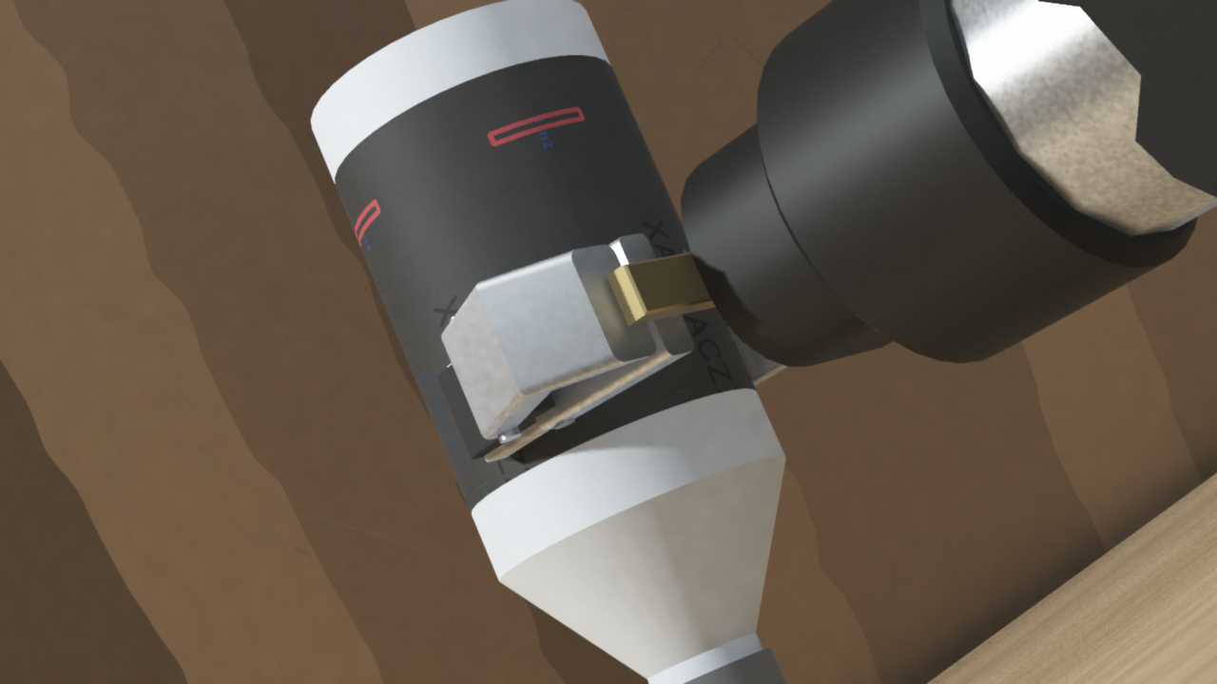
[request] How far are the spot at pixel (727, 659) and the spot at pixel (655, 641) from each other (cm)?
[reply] approx. 1.6 cm
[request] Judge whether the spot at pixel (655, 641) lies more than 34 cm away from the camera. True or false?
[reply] true
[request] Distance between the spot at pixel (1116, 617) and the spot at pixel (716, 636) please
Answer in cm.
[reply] approx. 25.9 cm
